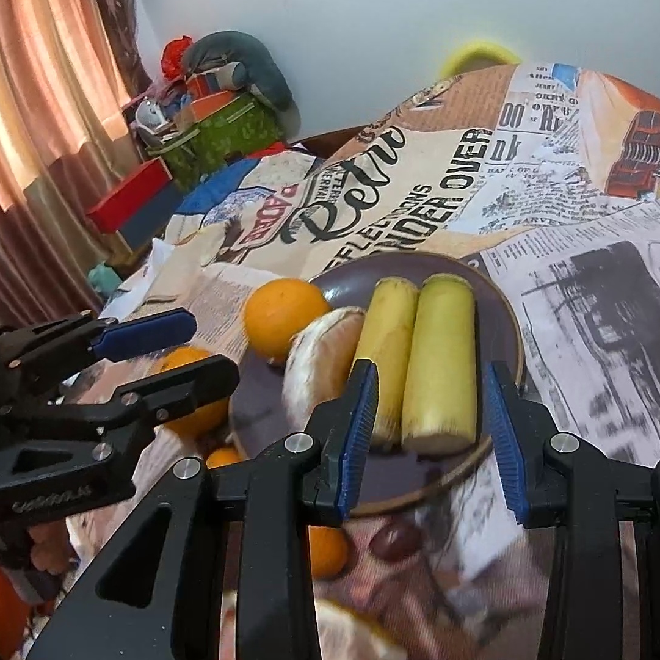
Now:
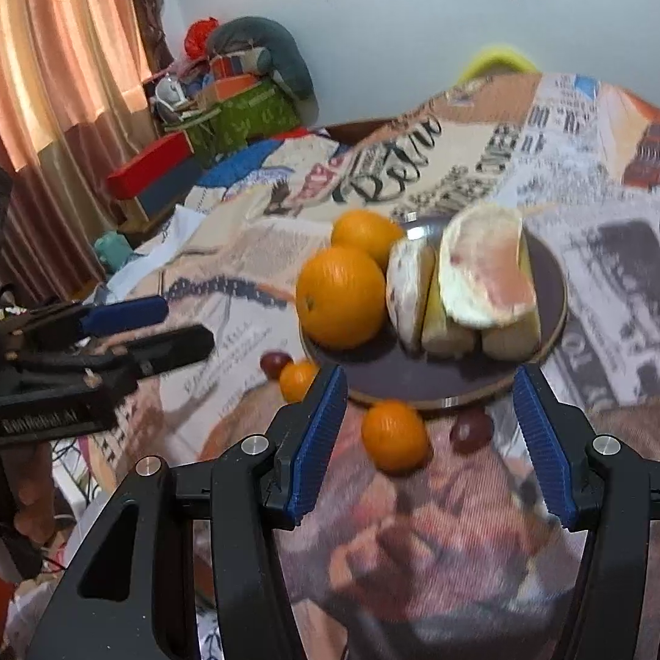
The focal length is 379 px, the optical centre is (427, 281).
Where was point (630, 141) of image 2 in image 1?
[616, 135]
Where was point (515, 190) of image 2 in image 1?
[481, 210]
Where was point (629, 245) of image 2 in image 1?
[610, 279]
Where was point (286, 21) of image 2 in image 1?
[258, 32]
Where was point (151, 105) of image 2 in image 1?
[132, 130]
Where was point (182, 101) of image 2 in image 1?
[163, 123]
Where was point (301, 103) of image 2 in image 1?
[283, 114]
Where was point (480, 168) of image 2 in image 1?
[444, 184]
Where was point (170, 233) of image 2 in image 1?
[149, 268]
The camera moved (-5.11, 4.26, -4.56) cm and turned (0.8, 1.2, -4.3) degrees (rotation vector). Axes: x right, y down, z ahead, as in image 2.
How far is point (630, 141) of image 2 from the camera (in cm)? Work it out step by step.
Same point in image 1: (616, 135)
Lens distortion: too large to triangulate
Estimated depth: about 47.7 cm
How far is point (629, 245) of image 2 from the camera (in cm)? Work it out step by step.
Same point in image 1: (610, 279)
Lens distortion: too large to triangulate
Estimated depth: about 29.0 cm
